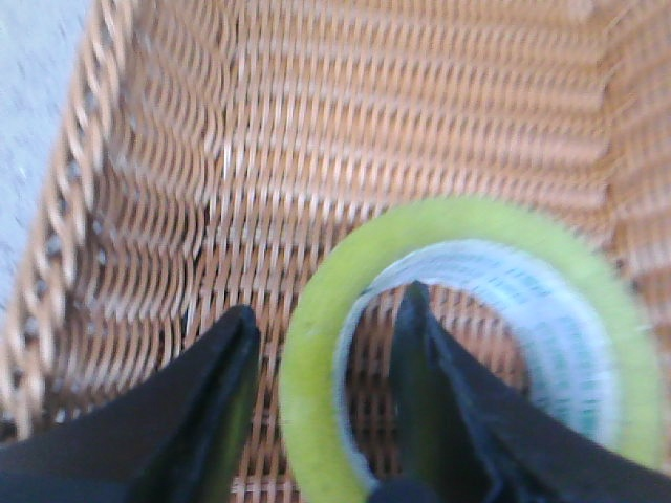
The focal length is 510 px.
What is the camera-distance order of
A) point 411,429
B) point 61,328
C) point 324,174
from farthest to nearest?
point 324,174 → point 61,328 → point 411,429

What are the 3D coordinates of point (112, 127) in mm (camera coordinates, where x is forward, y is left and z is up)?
(162, 70, 32)

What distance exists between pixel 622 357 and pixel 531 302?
3.0cm

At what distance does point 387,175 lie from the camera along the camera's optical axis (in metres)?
0.222

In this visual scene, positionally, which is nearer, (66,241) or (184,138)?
(66,241)

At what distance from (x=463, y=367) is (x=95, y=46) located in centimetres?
14.7

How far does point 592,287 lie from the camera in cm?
15.7

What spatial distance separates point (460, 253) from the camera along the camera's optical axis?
161 mm

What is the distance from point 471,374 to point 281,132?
156 mm

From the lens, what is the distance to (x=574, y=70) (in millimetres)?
246

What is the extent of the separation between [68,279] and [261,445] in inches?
3.59

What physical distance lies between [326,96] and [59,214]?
124 mm

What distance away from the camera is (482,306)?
0.672ft

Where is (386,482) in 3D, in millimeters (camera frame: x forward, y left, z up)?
(56, -5, -27)

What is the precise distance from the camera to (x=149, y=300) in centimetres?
17.9

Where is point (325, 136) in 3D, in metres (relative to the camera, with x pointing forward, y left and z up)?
(0.226, 0.005, 0.040)

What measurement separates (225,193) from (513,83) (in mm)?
142

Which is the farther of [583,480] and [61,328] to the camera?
[61,328]

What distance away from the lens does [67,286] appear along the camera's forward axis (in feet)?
0.474

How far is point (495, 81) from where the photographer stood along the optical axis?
0.243 meters

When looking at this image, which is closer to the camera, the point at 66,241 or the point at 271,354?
the point at 66,241

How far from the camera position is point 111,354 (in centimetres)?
16.2

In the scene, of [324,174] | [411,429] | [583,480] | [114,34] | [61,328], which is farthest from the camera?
[324,174]
